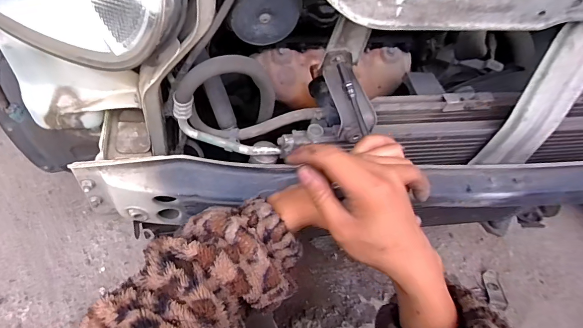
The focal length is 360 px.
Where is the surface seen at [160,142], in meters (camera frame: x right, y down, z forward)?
(-0.187, -0.030, 0.501)

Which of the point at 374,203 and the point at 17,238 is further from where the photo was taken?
the point at 17,238

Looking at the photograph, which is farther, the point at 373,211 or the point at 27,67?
the point at 27,67

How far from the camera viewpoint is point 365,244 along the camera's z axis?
0.984ft

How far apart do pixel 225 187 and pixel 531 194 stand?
444 mm

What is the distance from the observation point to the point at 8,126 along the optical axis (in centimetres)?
68.2

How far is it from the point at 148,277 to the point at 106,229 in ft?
2.42

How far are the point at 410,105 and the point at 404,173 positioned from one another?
0.578ft

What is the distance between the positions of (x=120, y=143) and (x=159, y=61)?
0.512ft

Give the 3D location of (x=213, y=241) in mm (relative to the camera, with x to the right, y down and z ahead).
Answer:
(-81, 80, 365)

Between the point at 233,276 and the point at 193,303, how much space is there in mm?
44

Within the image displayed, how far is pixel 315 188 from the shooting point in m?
0.32

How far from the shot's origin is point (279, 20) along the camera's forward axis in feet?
1.31

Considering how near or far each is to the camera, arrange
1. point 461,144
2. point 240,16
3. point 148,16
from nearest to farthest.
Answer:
point 148,16 < point 240,16 < point 461,144

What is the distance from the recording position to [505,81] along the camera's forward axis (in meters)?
0.61

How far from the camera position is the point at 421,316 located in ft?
1.05

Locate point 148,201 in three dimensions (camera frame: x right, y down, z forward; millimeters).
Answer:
(-199, 51, 479)

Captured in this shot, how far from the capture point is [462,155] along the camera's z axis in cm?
57.6

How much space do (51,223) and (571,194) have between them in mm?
1129

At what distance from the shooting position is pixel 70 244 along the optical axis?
2.954ft

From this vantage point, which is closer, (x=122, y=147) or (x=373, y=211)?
(x=373, y=211)

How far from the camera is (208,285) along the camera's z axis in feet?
1.11

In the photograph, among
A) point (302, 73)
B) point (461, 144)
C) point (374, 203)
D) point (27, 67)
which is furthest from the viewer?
point (302, 73)
